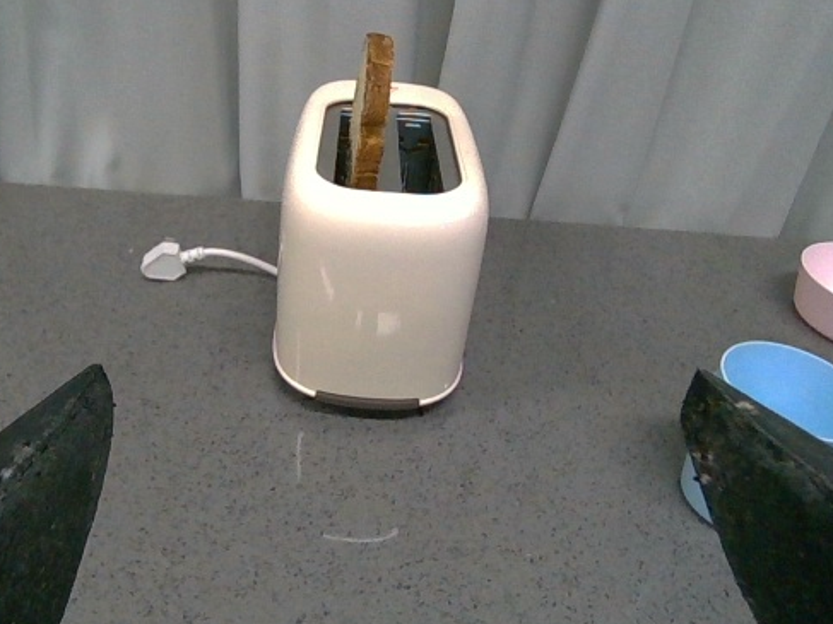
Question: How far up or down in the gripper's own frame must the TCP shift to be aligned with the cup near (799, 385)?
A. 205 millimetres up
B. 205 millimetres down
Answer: B.

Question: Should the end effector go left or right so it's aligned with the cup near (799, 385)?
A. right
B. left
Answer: A.

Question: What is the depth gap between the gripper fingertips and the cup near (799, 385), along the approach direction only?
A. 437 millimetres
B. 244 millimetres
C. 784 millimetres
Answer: B.

